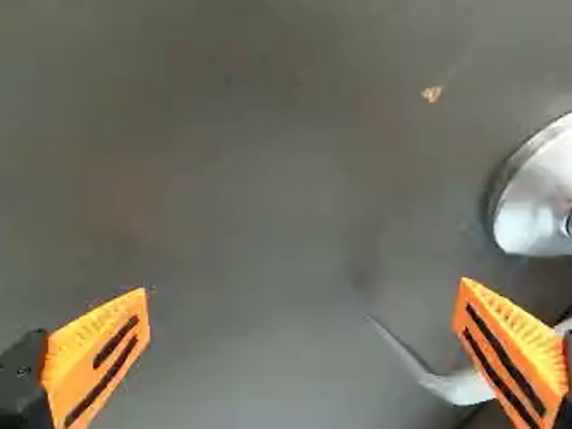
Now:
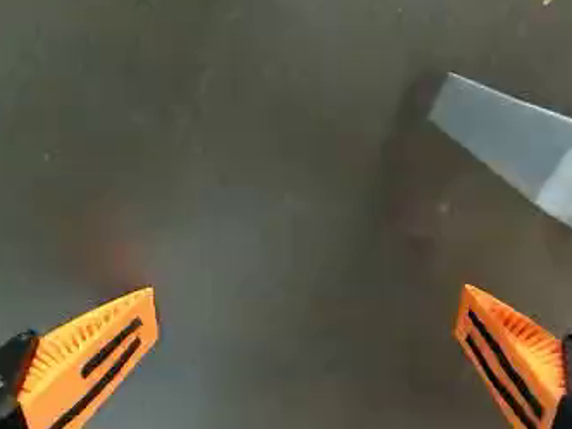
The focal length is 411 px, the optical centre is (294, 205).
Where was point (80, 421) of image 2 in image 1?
moved
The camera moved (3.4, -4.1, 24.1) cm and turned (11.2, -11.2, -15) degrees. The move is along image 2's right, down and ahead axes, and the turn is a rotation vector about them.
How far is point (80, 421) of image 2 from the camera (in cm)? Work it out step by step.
Match in image 1: it moved, so can't triangulate
Depth by eye ≈ 13.6 cm
